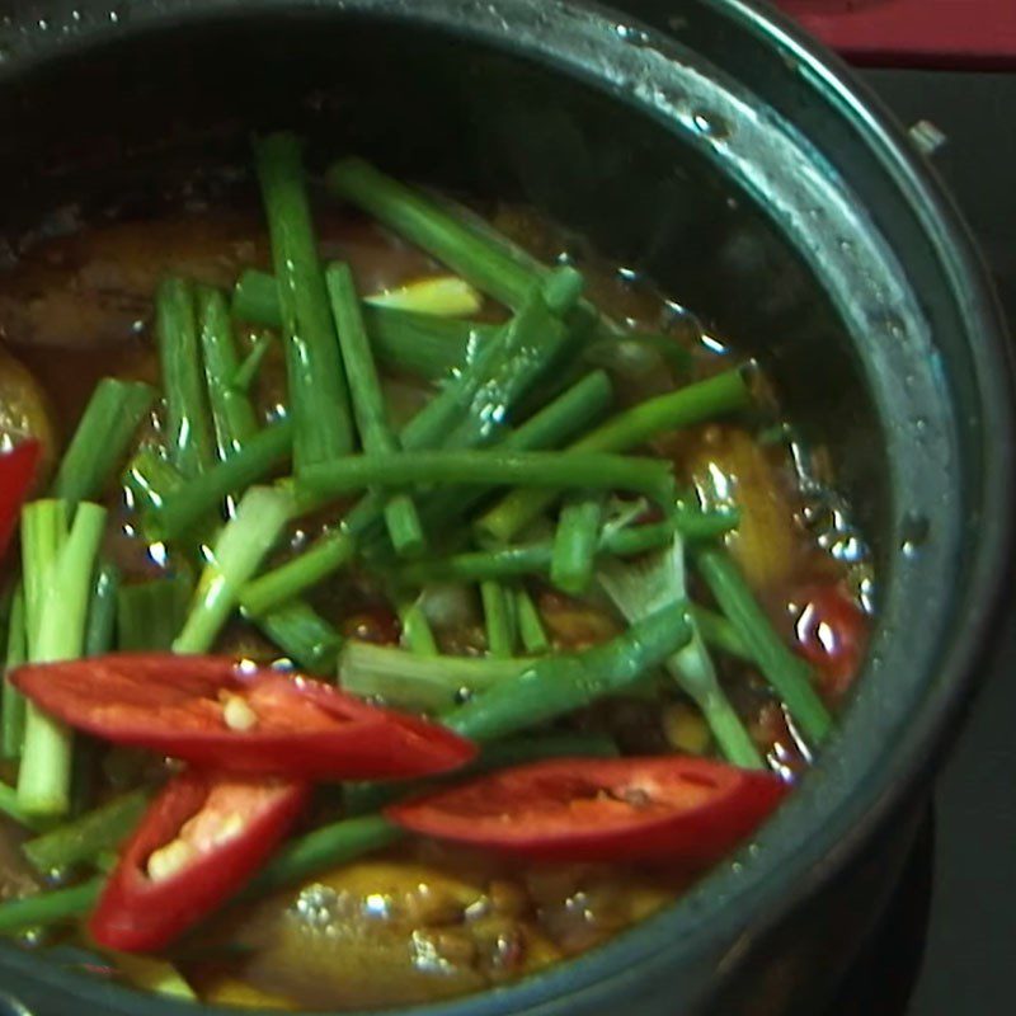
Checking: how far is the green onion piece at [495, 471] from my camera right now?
around 351 mm

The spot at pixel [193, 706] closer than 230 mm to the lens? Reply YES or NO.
NO

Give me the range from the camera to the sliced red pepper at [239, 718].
around 331 mm

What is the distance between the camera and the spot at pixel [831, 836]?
around 301 mm

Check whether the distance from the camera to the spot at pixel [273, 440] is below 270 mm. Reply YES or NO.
NO

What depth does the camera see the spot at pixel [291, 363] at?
around 365 mm

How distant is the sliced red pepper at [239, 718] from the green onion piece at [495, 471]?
around 49 mm

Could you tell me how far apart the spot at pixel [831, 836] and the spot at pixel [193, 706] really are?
around 84 mm

